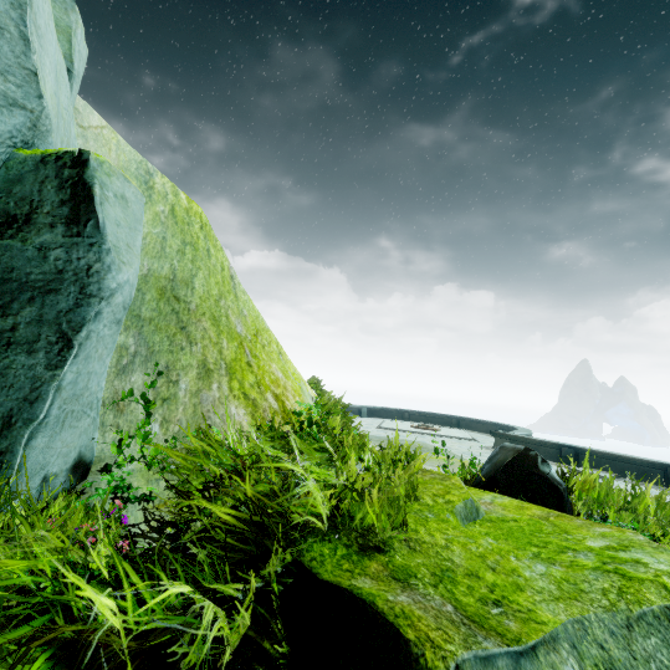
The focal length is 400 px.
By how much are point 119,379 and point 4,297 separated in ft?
5.26

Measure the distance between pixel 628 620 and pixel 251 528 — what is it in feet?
5.10

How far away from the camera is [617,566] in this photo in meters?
1.90

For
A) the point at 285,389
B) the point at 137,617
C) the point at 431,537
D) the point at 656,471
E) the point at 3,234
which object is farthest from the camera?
the point at 656,471

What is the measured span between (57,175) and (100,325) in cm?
128

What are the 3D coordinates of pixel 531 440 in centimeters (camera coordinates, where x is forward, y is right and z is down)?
(1924, 922, 494)

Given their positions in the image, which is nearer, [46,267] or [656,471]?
[46,267]

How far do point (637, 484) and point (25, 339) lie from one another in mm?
4825

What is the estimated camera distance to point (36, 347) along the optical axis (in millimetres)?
2862

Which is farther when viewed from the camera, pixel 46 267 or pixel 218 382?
pixel 218 382

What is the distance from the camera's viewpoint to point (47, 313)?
2918 millimetres

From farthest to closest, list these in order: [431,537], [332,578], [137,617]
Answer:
[431,537] > [332,578] > [137,617]

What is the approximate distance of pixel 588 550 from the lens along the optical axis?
2127 mm

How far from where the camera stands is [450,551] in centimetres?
197

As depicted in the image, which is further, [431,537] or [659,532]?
[659,532]

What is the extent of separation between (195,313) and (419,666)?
4.75m

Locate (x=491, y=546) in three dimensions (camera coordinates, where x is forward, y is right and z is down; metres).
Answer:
(2.03, 0.77, 1.04)

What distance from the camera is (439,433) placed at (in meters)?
24.4

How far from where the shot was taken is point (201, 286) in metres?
5.66

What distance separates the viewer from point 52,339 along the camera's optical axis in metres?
2.91

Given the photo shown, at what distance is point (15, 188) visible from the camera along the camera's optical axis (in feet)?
9.85

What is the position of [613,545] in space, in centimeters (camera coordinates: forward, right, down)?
(219, 147, 110)

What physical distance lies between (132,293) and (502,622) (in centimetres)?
341
